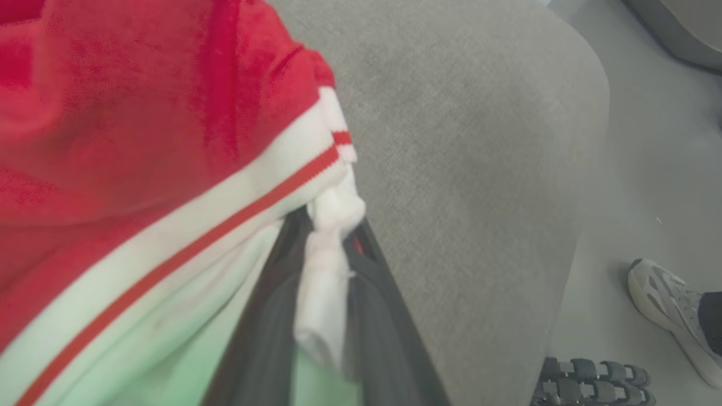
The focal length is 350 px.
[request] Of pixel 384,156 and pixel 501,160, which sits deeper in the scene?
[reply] pixel 501,160
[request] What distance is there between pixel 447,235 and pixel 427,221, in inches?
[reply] 0.5
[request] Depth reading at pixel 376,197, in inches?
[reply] 7.3
